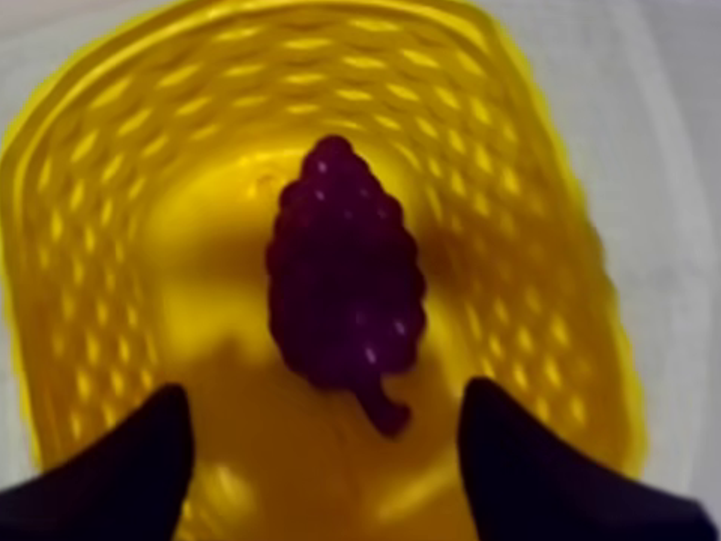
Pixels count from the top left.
Depth to the point at (699, 296), please. (Unit: mm) Answer in JSON.
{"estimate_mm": 274}
How much more depth does the point at (649, 283) have than the point at (622, 403)? (Unit: mm) Answer in JSON.
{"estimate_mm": 116}
Estimate, in the real 3D scene, the distance from the yellow basket at (84, 212) to the point at (311, 24). (Unit: mm) Answer in JSON.
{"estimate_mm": 113}
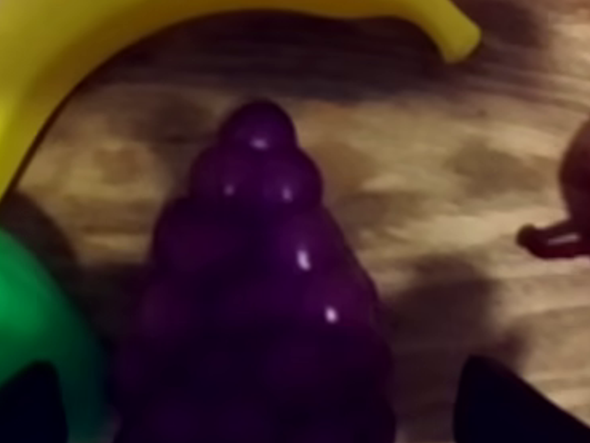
Depth to the point at (48, 320), please. (Unit: mm) Answer in JSON.
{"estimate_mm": 138}
How much more depth does the round wooden board at (499, 151) have than the point at (376, 343)? (Unit: mm) Answer in JSON.
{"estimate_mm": 29}
Estimate, in the real 3D scene, the distance from the yellow banana at (131, 24) to the round wooden board at (499, 151). (Unit: mm) Answer in JSON.
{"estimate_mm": 99}
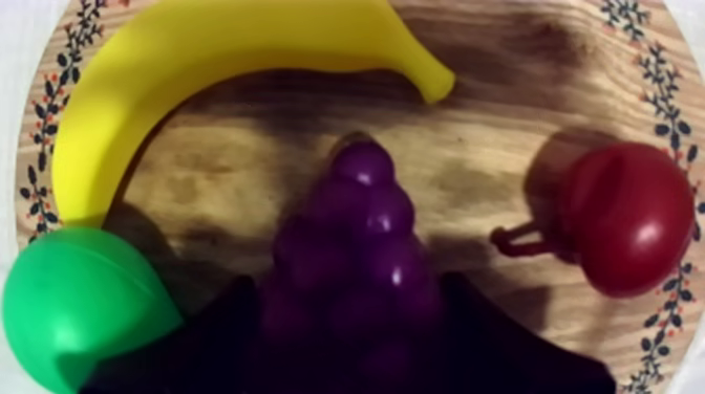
Depth to the pear at (72, 305), please. (Unit: mm) Answer in JSON.
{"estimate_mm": 91}
How much more depth does the point at (512, 173) have than the small red fruit at (629, 220)? (Unit: mm) Answer in JSON.
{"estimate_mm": 41}
Estimate, in the real 3D scene, the distance from the banana at (210, 64) to the small red fruit at (629, 220). (Unit: mm) Answer in JSON.
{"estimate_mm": 123}
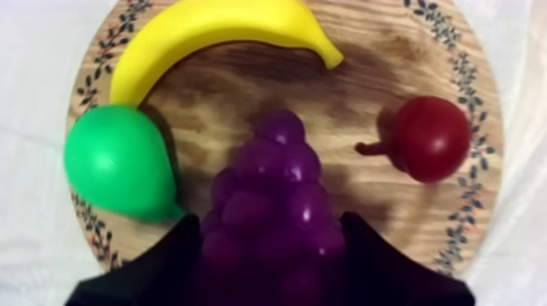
Depth to the small red fruit at (432, 138), please. (Unit: mm) Answer in JSON.
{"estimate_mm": 144}
How much more depth does the wooden board at (359, 98) have than the green pear at (117, 172)? (Unit: mm) Answer in JSON.
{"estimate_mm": 42}
Estimate, in the real 3D scene, the distance from the banana at (220, 28) to the green pear at (117, 172). (Unit: mm) Answer in JSON.
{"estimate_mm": 95}
